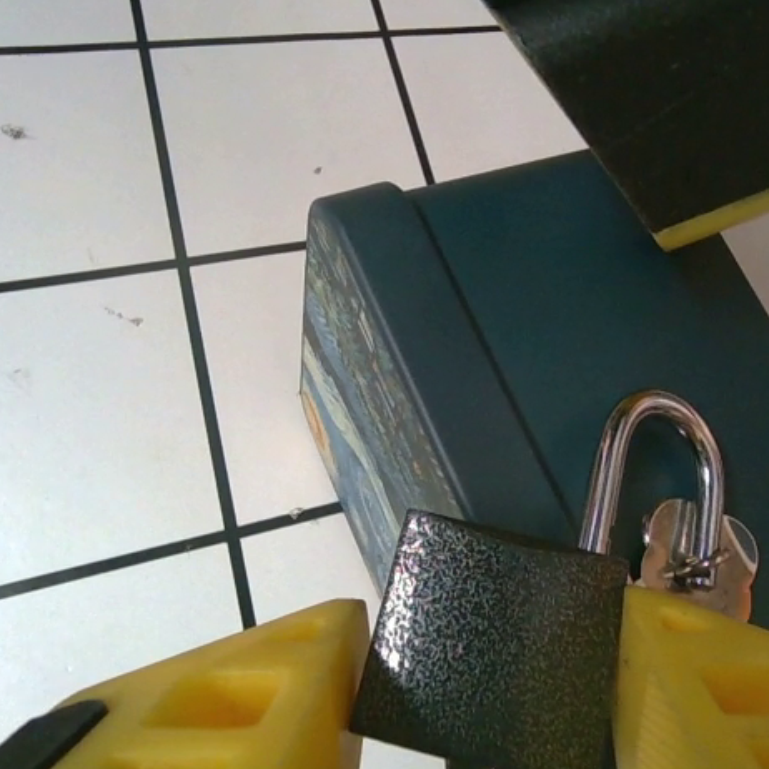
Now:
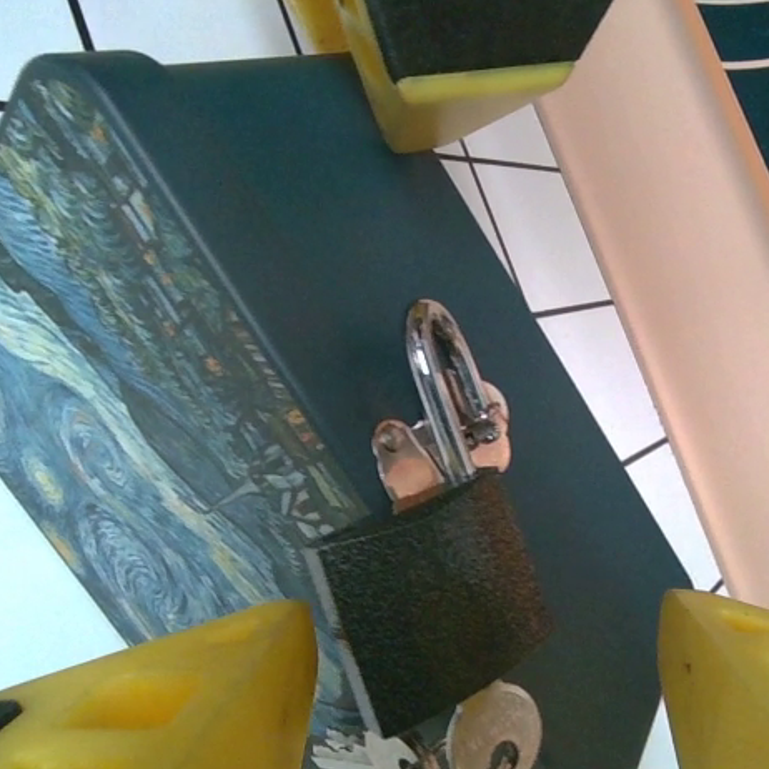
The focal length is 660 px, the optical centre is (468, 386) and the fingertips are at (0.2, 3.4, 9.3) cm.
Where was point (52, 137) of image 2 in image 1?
[324, 262]
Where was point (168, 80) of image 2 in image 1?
[403, 206]
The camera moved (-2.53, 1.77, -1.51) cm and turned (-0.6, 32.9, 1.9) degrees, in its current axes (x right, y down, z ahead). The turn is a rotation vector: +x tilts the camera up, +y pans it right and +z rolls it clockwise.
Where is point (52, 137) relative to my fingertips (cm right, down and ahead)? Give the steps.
Same point in image 1: (324, 262)
Lens distortion: small
Corrected for the turn = (324, 262) rotated by (0.6, -32.9, -1.9) degrees = (-205, 220)
Parallax in x = -205 − 52 = -257 px
Pixels from centre = -205 − 468 = -673 px
Depth = (focal length × move right − pixels from centre × move ahead) / parallax = (660 × (-2.53) − (-673) × (-1.51)) / (-257) = (-1669.8 − 1016.23) / (-257) = -2686.03 / (-257) = 10.5 cm
Right of the camera = (x − centre x) × depth / focal length = (52 − 468) × 10.5 / 660 = -6.6 cm
Down from the camera = (y − centre y) × depth / focal length = (137 − 386) × 10.5 / 660 = -4.0 cm
From the fingertips = (right, down, depth) − fingertips = (-6.6, -4.0, 10.5) − (0.2, 3.4, 9.3) = (-6.8, -7.4, 1.2) cm
Between the fingers? no
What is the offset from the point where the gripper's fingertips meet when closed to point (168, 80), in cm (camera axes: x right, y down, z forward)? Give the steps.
Same point in image 1: (403, 206)
Lens distortion: small
Corrected for the turn = (403, 206) rotated by (0.6, -32.9, -1.9) degrees = (-68, 158)
Parallax in x = -68 − 168 = -236 px
Pixels from centre = -68 − 468 = -536 px
Depth = (focal length × move right − pixels from centre × move ahead) / parallax = (660 × (-2.53) − (-536) × (-1.51)) / (-236) = (-1669.8 − 809.36) / (-236) = -2479.16 / (-236) = 10.5 cm
Right of the camera = (x − centre x) × depth / focal length = (168 − 468) × 10.5 / 660 = -4.8 cm
Down from the camera = (y − centre y) × depth / focal length = (80 − 386) × 10.5 / 660 = -4.9 cm
From the fingertips = (right, down, depth) − fingertips = (-4.8, -4.9, 10.5) − (0.2, 3.4, 9.3) = (-5.0, -8.3, 1.2) cm
Between the fingers? no
